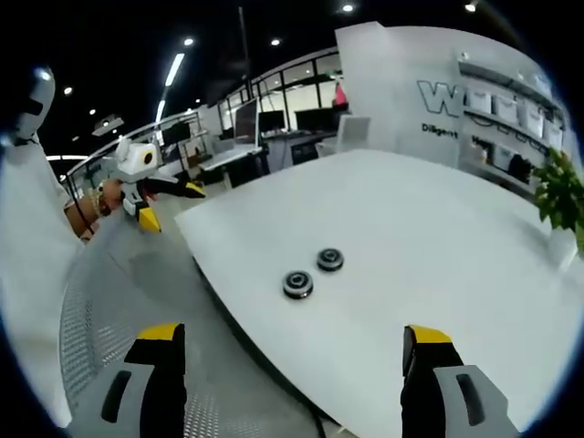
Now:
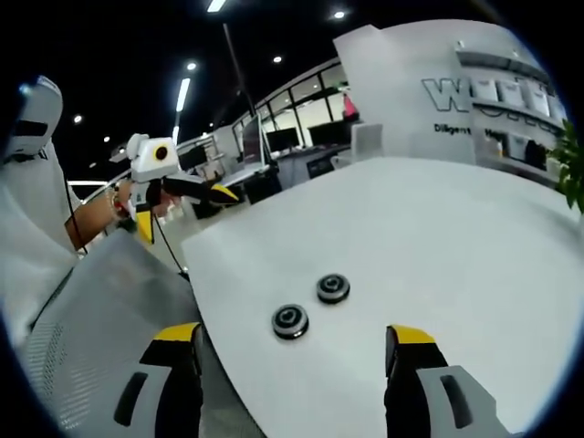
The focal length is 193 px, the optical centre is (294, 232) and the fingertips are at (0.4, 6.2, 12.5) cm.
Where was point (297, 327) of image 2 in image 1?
[304, 289]
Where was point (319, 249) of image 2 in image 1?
[315, 228]
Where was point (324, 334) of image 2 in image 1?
[326, 295]
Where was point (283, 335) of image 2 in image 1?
[292, 295]
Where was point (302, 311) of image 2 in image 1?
[308, 276]
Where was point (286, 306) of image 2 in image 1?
[294, 271]
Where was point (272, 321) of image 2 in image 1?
[282, 283]
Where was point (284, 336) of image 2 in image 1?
[293, 296]
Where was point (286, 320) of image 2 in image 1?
[296, 283]
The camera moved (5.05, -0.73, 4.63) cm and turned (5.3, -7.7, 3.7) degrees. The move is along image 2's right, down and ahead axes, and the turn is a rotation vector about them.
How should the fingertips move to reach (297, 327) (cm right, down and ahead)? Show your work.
Match in image 1: (304, 289)
Lens distortion: small
Corrected for the turn = (304, 289) rotated by (-5.3, 7.7, -3.7) degrees = (336, 309)
Parallax in x = 336 − 297 = 39 px
Pixels from centre = 336 − 294 = 42 px
Depth = (focal length × move right − pixels from centre × move ahead) / parallax = (193 × 5.05 − 42 × 4.63) / 39 = (974.65 − 194.46) / 39 = 780.19 / 39 = 20.0 cm
Right of the camera ≈ 0.4 cm
Down from the camera ≈ 10.7 cm
Offset = (right, down, depth) − fingertips = (0.4, 10.7, 20.0) − (0.4, 6.2, 12.5) = (0.0, 4.5, 7.5) cm
Between the fingers? no
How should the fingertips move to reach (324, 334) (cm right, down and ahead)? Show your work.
Match in image 1: (326, 295)
Lens distortion: significant, but it mostly cancels in the depth
Corrected for the turn = (326, 295) rotated by (-5.3, 7.7, -3.7) degrees = (360, 315)
Parallax in x = 360 − 324 = 36 px
Pixels from centre = 360 − 294 = 66 px
Depth = (focal length × move right − pixels from centre × move ahead) / parallax = (193 × 5.05 − 66 × 4.63) / 36 = (974.65 − 305.58) / 36 = 669.07 / 36 = 18.6 cm
Right of the camera ≈ 3.2 cm
Down from the camera ≈ 11.0 cm
Offset = (right, down, depth) − fingertips = (3.2, 11.0, 18.6) − (0.4, 6.2, 12.5) = (2.8, 4.8, 6.1) cm
Between the fingers? no
